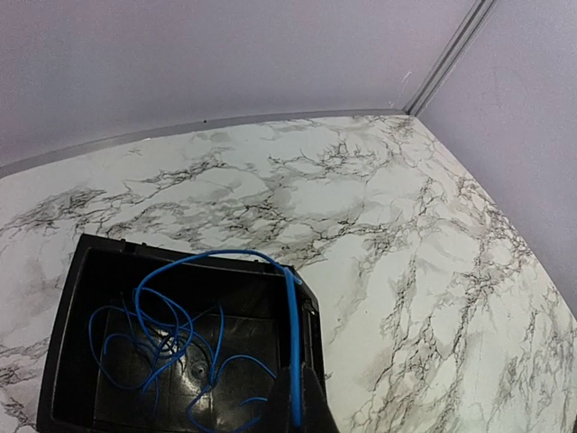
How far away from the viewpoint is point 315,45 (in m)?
0.399

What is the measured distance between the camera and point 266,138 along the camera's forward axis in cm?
40.5

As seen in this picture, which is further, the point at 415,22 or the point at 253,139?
the point at 415,22

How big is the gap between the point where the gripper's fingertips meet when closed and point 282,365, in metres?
0.150

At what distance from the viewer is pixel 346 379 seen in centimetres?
24.4

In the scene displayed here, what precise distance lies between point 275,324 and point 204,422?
0.102 meters

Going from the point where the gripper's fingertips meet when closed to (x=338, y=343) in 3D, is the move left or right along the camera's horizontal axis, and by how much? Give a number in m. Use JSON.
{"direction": "right", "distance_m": 0.040}

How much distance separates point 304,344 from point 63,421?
16.4cm

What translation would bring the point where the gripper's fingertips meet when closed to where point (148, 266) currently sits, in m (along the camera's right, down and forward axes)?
(-0.091, -0.026, 0.079)

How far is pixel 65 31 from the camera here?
7.67 inches

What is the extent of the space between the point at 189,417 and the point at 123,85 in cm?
33.7

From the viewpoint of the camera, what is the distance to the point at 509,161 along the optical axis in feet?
1.850

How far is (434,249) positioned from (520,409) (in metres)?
0.264

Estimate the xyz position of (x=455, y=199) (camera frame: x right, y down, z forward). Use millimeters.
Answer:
(293, -42, 499)

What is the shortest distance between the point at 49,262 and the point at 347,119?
495 millimetres

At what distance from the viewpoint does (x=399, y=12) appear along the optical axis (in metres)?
0.415

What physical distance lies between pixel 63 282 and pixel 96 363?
0.263 ft

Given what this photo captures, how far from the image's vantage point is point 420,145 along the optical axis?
575 mm

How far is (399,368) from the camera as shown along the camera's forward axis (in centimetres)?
26.6

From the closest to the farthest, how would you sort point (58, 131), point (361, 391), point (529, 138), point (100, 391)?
point (100, 391), point (361, 391), point (58, 131), point (529, 138)

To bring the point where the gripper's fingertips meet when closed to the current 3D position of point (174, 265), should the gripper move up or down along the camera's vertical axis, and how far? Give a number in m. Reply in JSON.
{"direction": "up", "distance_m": 0.027}

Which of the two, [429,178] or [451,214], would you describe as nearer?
[451,214]

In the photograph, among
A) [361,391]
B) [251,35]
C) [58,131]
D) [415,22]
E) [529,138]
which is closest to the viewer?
[361,391]

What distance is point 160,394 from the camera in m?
0.183

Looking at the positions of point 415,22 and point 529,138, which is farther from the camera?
point 529,138

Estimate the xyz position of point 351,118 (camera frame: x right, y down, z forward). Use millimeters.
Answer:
(105, -191, 531)

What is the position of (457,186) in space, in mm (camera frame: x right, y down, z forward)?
(320, -71, 536)
